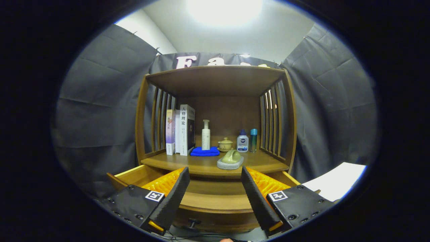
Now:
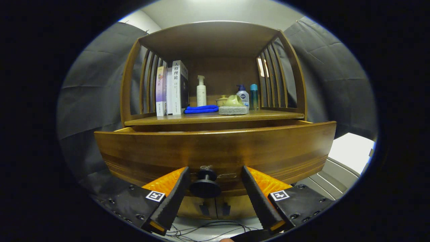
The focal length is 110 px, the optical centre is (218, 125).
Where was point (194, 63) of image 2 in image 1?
[201, 100]
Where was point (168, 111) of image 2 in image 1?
[176, 151]
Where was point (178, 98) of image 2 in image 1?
[185, 142]
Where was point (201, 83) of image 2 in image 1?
[205, 127]
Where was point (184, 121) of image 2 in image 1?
[188, 171]
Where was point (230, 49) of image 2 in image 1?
[234, 91]
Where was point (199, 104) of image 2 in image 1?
[203, 146]
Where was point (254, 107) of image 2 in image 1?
[253, 149]
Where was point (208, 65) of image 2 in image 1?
[213, 104]
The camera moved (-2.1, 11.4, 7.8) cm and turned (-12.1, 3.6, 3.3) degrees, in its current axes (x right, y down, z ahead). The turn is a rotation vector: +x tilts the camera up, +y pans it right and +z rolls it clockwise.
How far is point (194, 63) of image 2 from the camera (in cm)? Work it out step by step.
Same point in image 1: (201, 100)
Lens distortion: too large to triangulate
Depth by eye ≈ 52.8 cm
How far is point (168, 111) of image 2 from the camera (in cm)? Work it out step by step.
Same point in image 1: (176, 151)
Lens distortion: too large to triangulate
Depth by eye ≈ 42.4 cm
